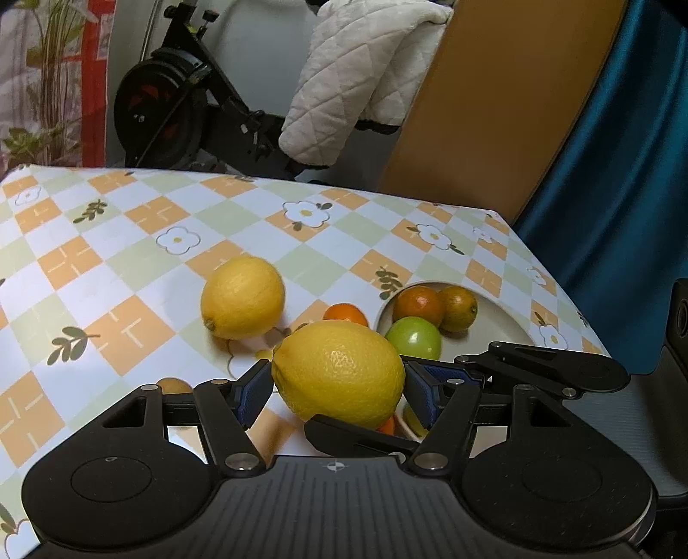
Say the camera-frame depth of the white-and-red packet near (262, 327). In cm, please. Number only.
not visible
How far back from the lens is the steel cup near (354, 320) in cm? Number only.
not in frame
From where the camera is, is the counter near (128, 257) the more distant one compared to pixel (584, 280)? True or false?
false
